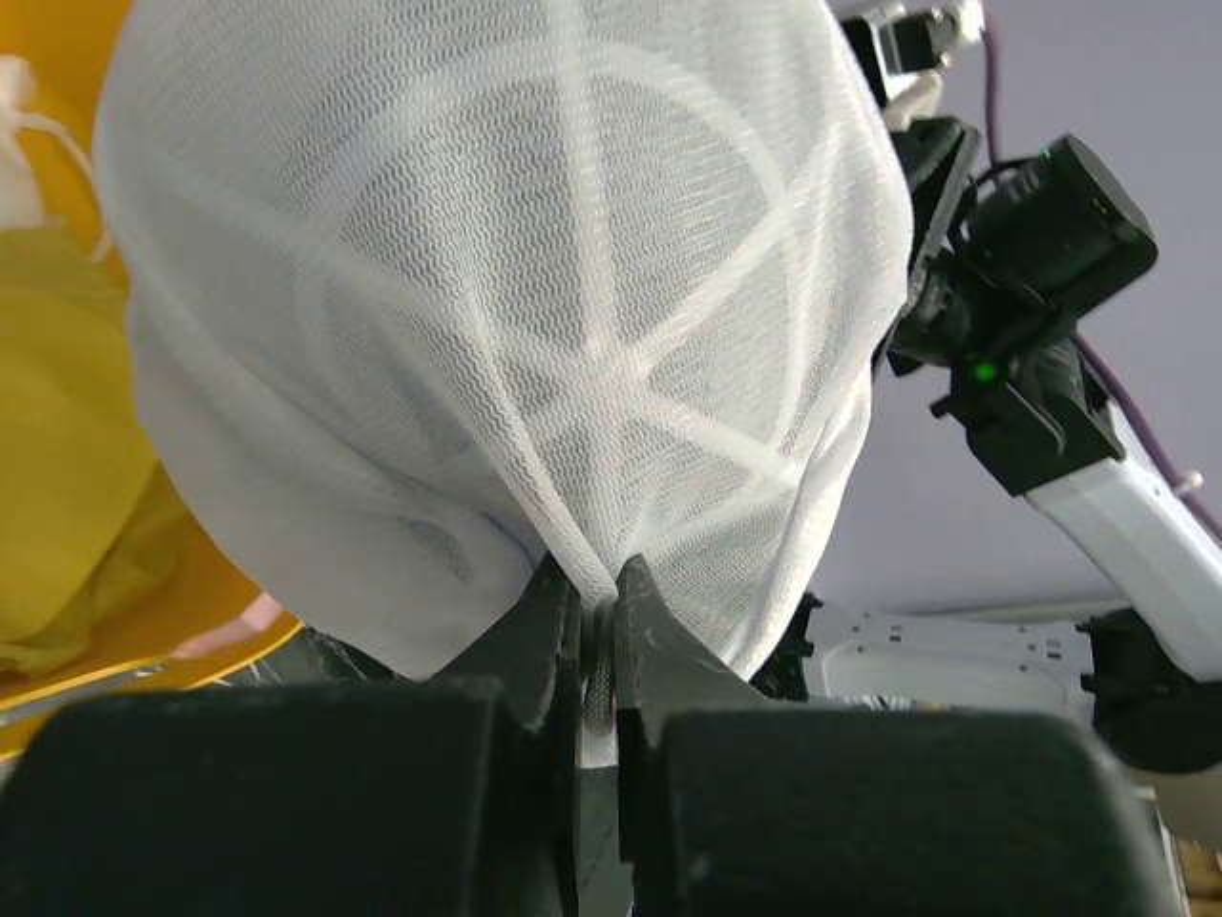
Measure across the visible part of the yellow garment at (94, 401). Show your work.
True span ≈ 15.2 cm
Opposite edges: (94, 266), (94, 623)
Span in pixels = 623 - 266 = 357 px
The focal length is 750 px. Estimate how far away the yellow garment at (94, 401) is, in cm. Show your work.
Distance = focal length · true span / span in pixels = 750 · 15.2 / 357 = 31.9 cm
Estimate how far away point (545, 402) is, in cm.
12.2
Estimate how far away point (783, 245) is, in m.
0.137
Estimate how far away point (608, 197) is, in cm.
12.0
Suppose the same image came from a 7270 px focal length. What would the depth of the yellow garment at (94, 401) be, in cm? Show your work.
Distance = focal length · true span / span in pixels = 7270 · 15.2 / 357 = 309.5 cm
